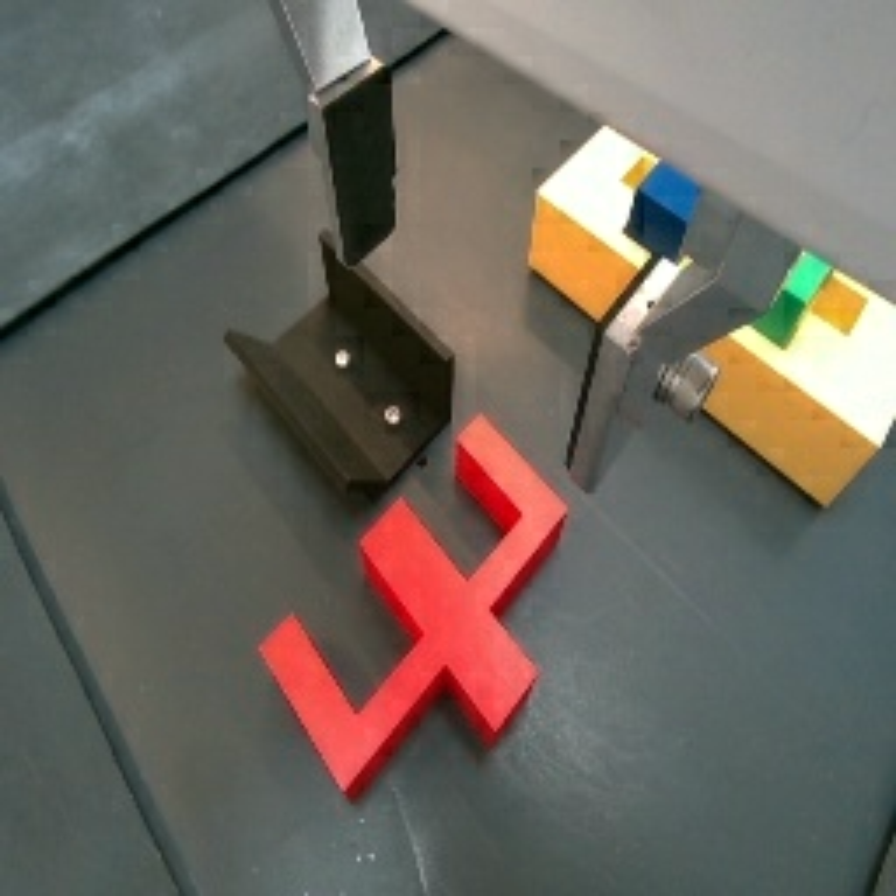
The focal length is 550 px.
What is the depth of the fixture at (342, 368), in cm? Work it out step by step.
Real span ≈ 11.9 cm
Edge pixels: (298, 322), (421, 451)
Span in pixels = sqrt((421 - 298)^2 + (451 - 322)^2) = 178 px
Distance = focal length * real span / span in pixels = 550 * 11.9 / 178 = 36.8 cm
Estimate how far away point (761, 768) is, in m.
0.270
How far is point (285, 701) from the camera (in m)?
0.284
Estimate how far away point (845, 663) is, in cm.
29.1
